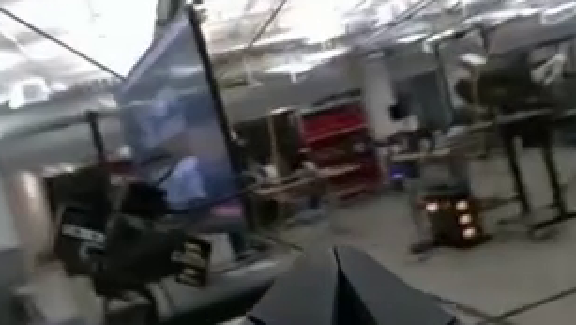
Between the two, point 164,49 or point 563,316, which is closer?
point 164,49

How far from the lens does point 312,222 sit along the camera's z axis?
5.59 metres

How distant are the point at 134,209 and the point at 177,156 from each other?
63.1 centimetres

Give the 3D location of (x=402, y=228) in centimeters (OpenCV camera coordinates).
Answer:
(105.9, 61.0, 569.5)

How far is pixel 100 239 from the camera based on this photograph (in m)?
0.65

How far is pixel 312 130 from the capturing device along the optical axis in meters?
5.48

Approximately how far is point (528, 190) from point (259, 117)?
2.48m

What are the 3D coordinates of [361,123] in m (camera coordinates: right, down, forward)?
(0.656, -0.356, 5.535)

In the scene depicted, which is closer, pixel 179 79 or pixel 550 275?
pixel 179 79

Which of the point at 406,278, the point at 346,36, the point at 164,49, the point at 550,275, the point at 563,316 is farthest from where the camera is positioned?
the point at 346,36

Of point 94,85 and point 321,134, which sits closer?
point 94,85

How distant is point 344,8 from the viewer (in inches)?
207.65

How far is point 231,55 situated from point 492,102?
219.1 centimetres

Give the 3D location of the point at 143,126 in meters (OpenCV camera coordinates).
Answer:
(-0.360, -0.088, 1.509)

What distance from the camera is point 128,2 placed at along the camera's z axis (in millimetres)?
4445

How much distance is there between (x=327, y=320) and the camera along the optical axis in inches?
3.01

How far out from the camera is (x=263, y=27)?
5.18 m

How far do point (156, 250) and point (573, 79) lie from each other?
19.166ft

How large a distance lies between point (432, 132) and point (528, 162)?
898mm

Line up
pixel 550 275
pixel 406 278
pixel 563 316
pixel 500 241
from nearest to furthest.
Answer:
1. pixel 563 316
2. pixel 550 275
3. pixel 406 278
4. pixel 500 241

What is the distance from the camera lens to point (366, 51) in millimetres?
5434

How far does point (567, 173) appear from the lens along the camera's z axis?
5880 millimetres

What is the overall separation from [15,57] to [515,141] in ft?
13.34
